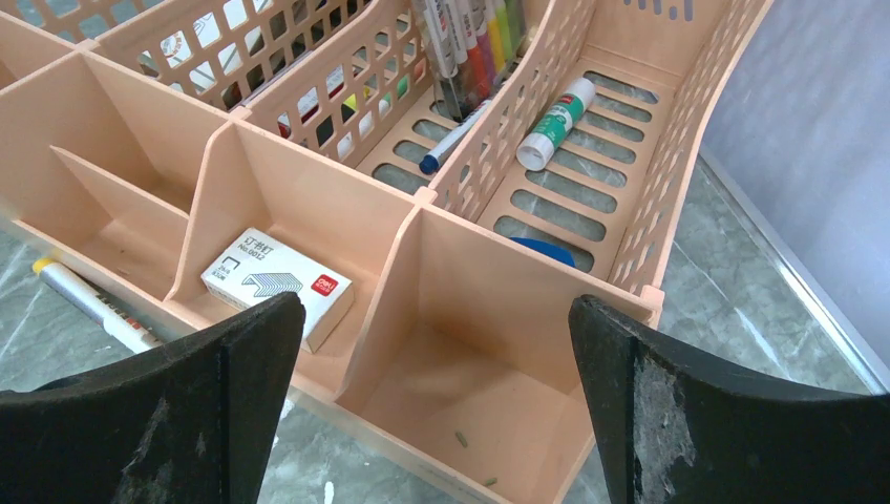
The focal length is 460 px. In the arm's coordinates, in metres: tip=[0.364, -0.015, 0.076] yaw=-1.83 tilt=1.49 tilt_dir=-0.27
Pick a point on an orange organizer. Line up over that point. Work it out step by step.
Orange organizer: at (493, 273)
Where the gripper would land: (429, 377)
Offset right in the picture: about 0.019 m
Offset up in the picture: about 0.012 m
Picture right, in the arm's axes = (cos(yaw), sin(yaw)) = (cos(-1.83), sin(-1.83)) = (-0.256, -0.967)
Picture up, in the arm's axes = (-sin(yaw), cos(yaw)) = (0.967, -0.256)
Move = offset right * picture right + offset up * picture up = 0.019 * (-0.256, -0.967) + 0.012 * (0.967, -0.256) = (0.007, -0.021) m
Target = tip + move = (0.364, -0.015) + (0.007, -0.021) = (0.371, -0.036) m
Length of the move = sqrt(0.007^2 + (-0.021)^2) = 0.022 m
Lined up already (within 0.02 m)? 0.022 >= 0.02, so no
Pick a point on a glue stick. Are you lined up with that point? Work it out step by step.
Glue stick: at (554, 124)
Where the gripper would land: (429, 377)
Offset right in the picture: about 0.070 m
Offset up in the picture: about 0.150 m
Picture right, in the arm's axes = (cos(yaw), sin(yaw)) = (cos(-1.83), sin(-1.83)) = (-0.256, -0.967)
Picture up, in the arm's axes = (-sin(yaw), cos(yaw)) = (0.967, -0.256)
Move = offset right * picture right + offset up * picture up = 0.070 * (-0.256, -0.967) + 0.150 * (0.967, -0.256) = (0.127, -0.106) m
Target = tip + move = (0.364, -0.015) + (0.127, -0.106) = (0.491, -0.121) m
Length of the move = sqrt(0.127^2 + (-0.106)^2) = 0.165 m
Lined up (within 0.02 m)? 0.165 >= 0.02, so no
